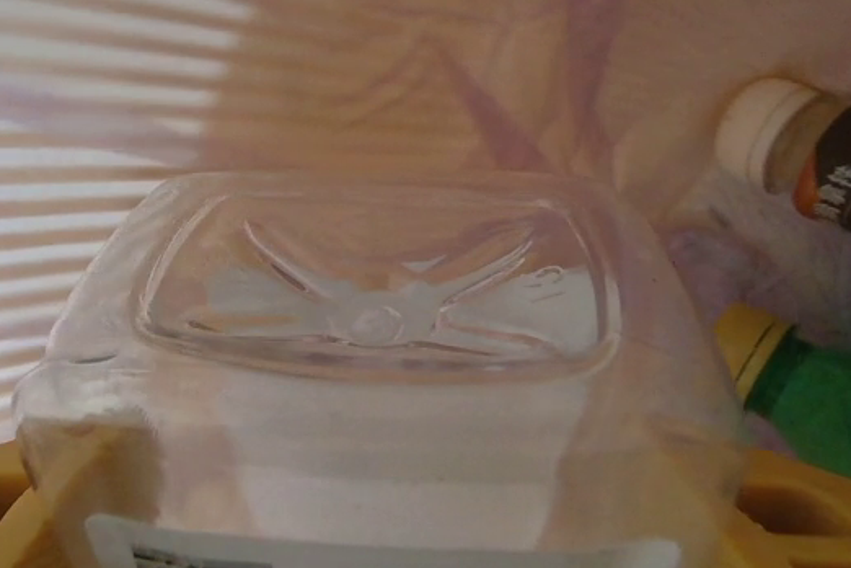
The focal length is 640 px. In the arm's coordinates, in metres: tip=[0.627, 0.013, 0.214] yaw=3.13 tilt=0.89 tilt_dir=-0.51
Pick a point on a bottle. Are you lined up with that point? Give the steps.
Bottle: pixel (822, 149)
Spot straight below the gripper: (775, 284)
Offset right in the image ~ 0.018 m
Offset up in the image ~ 0.043 m
Image right, in the arm's axes = (cos(yaw), sin(yaw)) = (cos(3.13), sin(3.13)) = (-1.000, 0.012)
Image up, in the arm's axes = (-sin(yaw), cos(yaw)) = (-0.012, -1.000)
Move = offset right * image right + offset up * image up = 0.018 * (-1.000, 0.012) + 0.043 * (-0.012, -1.000) = (-0.019, -0.043) m
New position = tip + move = (0.627, 0.013) + (-0.019, -0.043) = (0.608, -0.030) m
Length of the move = sqrt((-0.019)**2 + (-0.043)**2) = 0.047 m
Lined up (within 0.02 m)? 0.047 >= 0.02, so no
